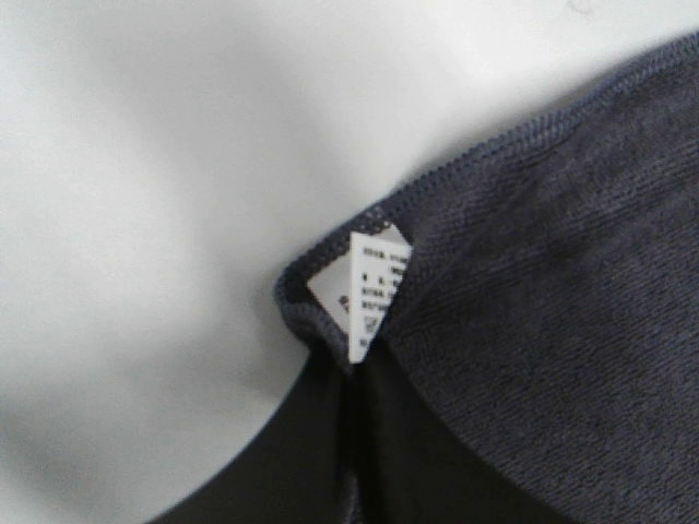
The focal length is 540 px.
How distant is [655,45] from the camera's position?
0.14 m

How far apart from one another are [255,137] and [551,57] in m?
0.08

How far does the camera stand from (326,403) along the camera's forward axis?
8.9 cm

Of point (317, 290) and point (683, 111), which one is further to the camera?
point (683, 111)

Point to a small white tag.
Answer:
[369, 287]

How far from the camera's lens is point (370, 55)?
129mm

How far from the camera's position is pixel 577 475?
13.7 cm

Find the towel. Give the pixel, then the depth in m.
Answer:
(546, 273), 0.137 m

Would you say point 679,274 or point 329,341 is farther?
point 679,274

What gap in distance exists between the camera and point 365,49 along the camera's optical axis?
0.13 meters

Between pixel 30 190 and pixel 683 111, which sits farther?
pixel 683 111

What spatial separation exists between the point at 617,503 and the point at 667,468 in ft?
0.06

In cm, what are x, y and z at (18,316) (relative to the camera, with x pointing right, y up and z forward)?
(-7.1, -1.7, 11.7)

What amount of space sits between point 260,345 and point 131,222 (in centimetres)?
4.0

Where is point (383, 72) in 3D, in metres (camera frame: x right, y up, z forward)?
(0.009, 0.040, 0.129)

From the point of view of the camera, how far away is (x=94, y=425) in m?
0.12

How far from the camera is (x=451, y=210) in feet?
0.42

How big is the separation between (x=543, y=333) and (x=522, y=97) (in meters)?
0.06

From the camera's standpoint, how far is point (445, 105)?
0.434ft
